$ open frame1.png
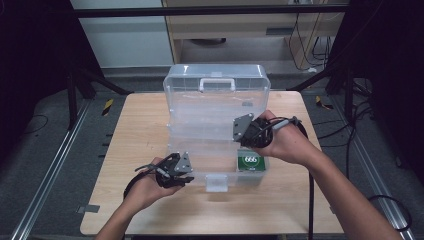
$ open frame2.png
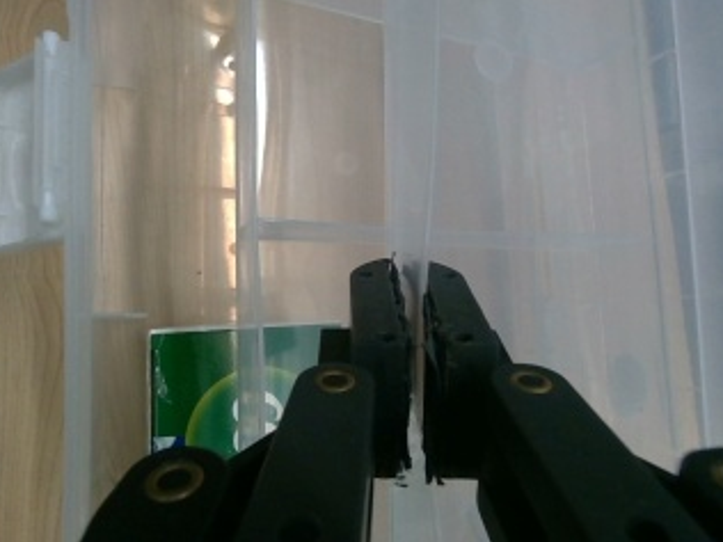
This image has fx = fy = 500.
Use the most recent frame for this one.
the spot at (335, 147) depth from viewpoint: 296 millimetres
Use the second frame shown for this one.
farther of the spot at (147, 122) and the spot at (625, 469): The spot at (147, 122)
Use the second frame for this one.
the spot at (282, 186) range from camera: 279 millimetres
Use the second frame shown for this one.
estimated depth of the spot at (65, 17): 242 millimetres
